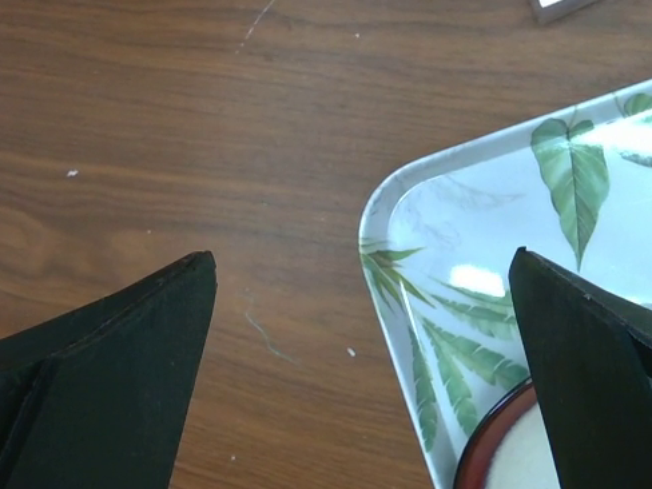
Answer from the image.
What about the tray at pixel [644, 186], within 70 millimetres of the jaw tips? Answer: Nope
